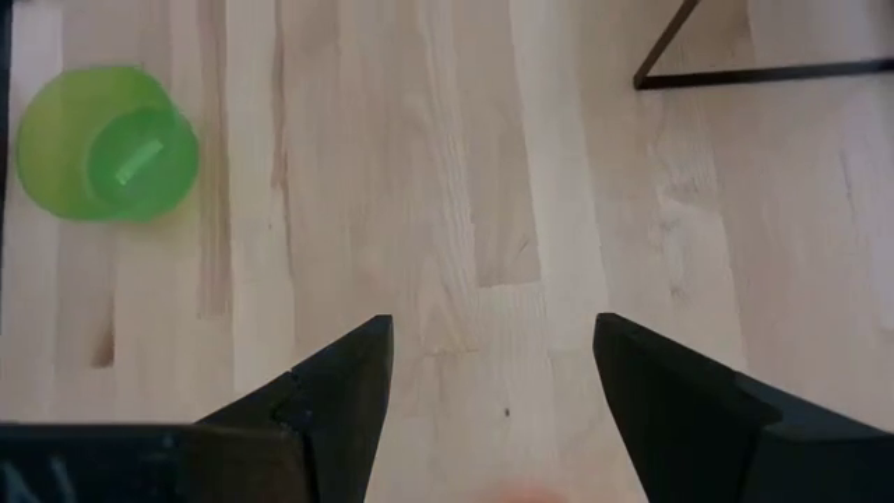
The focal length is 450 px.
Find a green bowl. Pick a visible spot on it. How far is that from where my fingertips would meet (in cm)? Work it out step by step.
Where the fingertips would meet: at (492, 331), depth: about 10.9 cm
Green bowl: at (106, 144), depth: about 35.6 cm
Ahead = object depth - fingertip depth = 35.6 - 10.9 = 24.7 cm
Right of the fingertips: about -28.3 cm
Down from the fingertips: about -10.6 cm
Distance = sqrt(ahead^2 + right^2 + down^2) = sqrt(24.7^2 + (-28.3)^2 + (-10.6)^2) = 39.0 cm
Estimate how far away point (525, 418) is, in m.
0.318
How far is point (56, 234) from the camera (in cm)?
35.0
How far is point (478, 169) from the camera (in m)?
0.346
